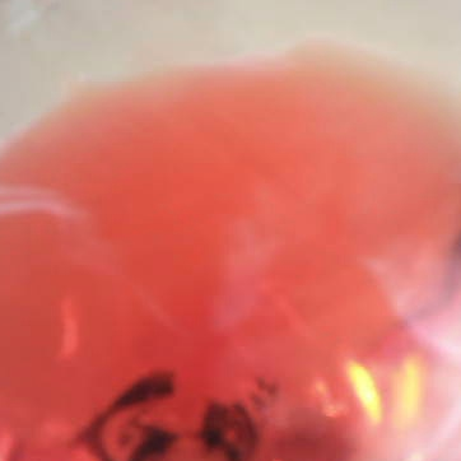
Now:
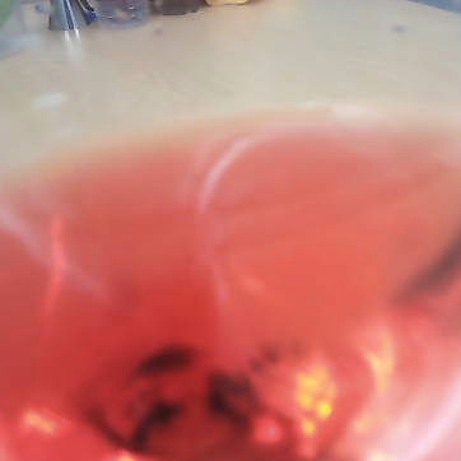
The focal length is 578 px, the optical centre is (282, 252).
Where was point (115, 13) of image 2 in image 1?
out of view
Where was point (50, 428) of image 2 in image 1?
hidden
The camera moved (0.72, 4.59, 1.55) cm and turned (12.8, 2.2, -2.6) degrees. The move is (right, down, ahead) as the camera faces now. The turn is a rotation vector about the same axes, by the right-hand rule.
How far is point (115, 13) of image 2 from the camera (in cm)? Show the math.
Match in image 1: out of view, so can't triangulate
Estimated depth ≈ 67.6 cm
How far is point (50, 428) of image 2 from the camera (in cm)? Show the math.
Match in image 1: hidden, so can't triangulate
Estimated depth ≈ 22.0 cm
